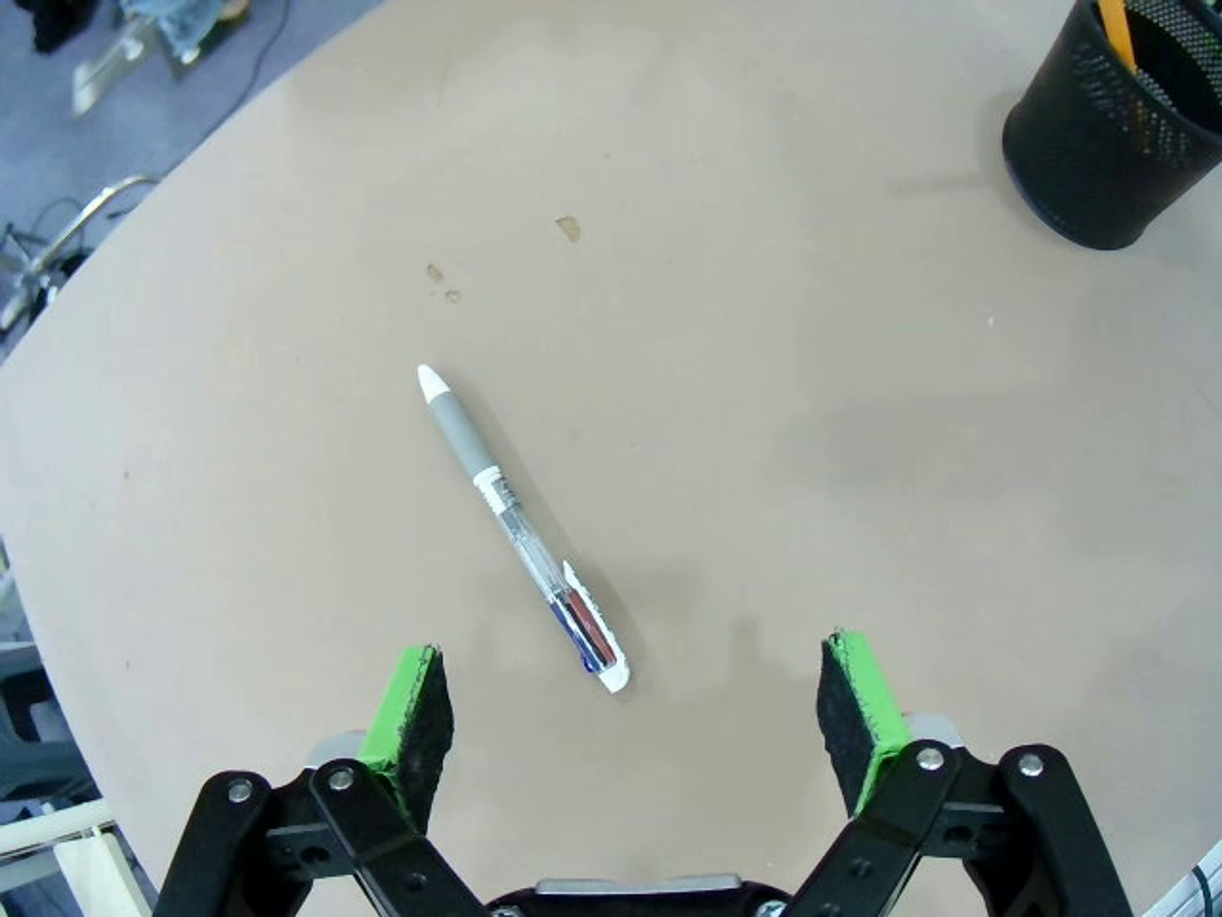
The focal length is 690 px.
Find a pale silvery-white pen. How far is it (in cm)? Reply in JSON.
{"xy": [522, 539], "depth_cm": 24.4}
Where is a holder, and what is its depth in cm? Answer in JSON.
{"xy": [1119, 123], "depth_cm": 16.3}
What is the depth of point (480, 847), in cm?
23.9
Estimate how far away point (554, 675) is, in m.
0.243
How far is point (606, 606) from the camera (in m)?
0.244
